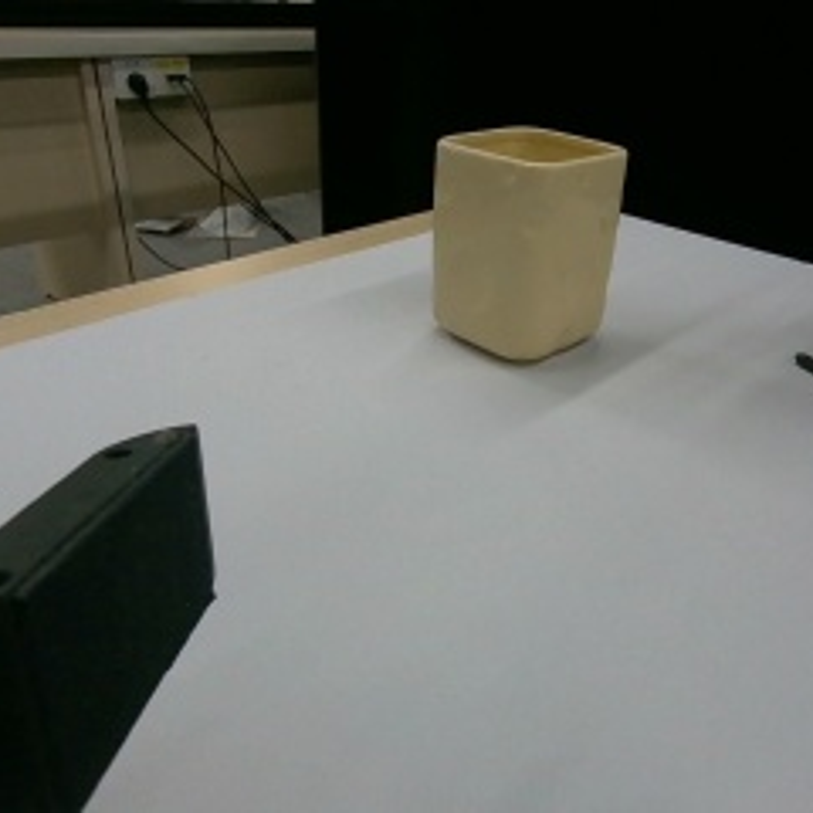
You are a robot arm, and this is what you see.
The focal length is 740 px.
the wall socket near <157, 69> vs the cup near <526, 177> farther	The wall socket
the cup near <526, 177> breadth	4.0 inches
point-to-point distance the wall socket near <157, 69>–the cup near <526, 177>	54.8 inches
